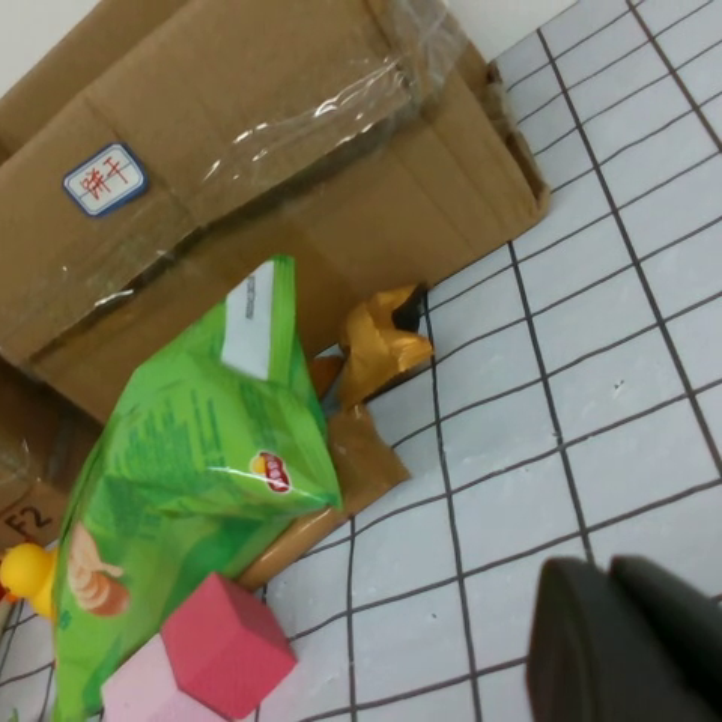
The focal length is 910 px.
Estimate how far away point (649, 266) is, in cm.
39.3
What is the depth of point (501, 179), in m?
0.439
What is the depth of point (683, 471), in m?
0.320
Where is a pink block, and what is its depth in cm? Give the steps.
Location: (229, 650)
Opposite edges: (181, 607), (270, 691)
Apparent span = √((270 - 181)² + (691 - 607)²) = 122 px
Physical span ≈ 5.0 cm
Distance = focal length · physical span / apparent span = 910 · 5.0 / 122 = 37.3 cm
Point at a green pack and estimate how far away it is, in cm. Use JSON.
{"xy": [208, 458], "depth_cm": 33.2}
